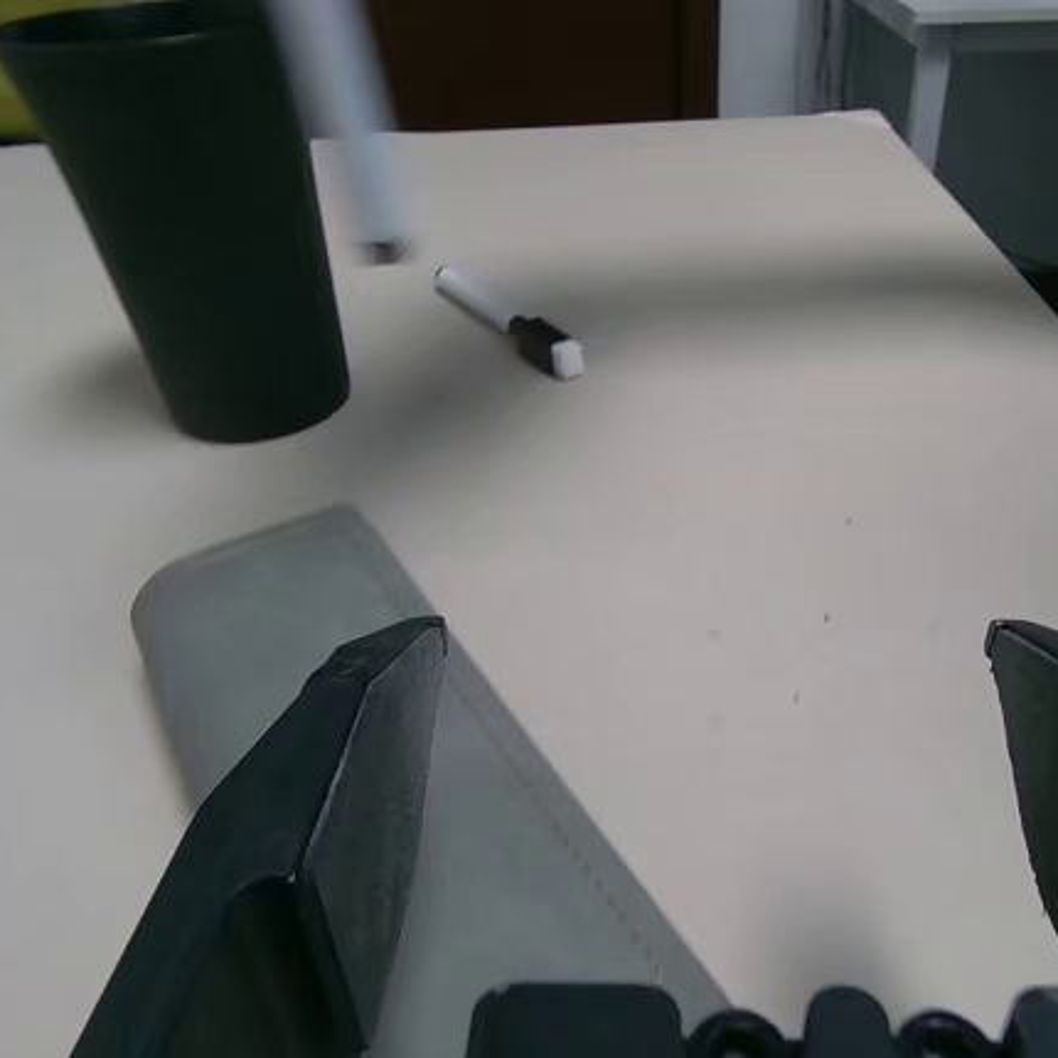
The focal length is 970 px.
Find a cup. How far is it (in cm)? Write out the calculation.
Location: (193, 225)
Endpoints: (99, 253), (308, 152)
Apparent size = sqrt((308 - 99)^2 + (253 - 152)^2) = 232 px
Physical size ≈ 6.6 cm
Distance from the camera = focal length * physical size / apparent size = 970 * 6.6 / 232 = 27.6 cm
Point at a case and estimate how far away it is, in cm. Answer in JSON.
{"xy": [279, 640], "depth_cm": 19.8}
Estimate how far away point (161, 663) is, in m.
0.197
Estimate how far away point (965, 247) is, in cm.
42.4
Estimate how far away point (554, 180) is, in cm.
52.9
